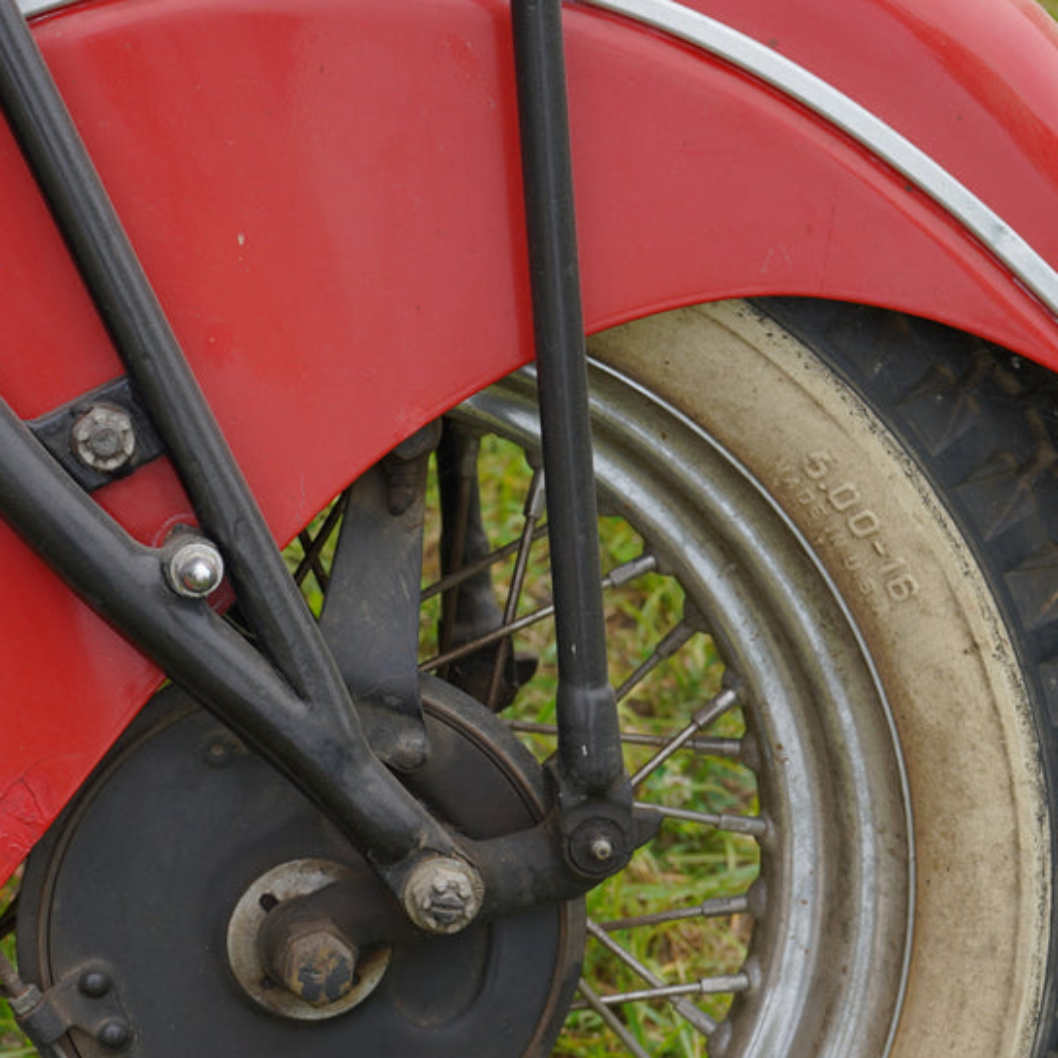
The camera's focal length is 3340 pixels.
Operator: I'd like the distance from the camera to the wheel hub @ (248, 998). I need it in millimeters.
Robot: 1280mm.
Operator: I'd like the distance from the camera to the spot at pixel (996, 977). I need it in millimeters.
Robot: 1249mm.
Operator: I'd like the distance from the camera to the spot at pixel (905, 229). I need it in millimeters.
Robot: 1172mm.
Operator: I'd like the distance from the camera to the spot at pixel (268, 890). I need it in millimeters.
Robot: 1264mm.
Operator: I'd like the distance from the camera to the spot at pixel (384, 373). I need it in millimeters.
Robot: 1177mm.
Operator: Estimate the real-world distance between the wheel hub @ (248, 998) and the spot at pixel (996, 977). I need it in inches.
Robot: 11.0in.
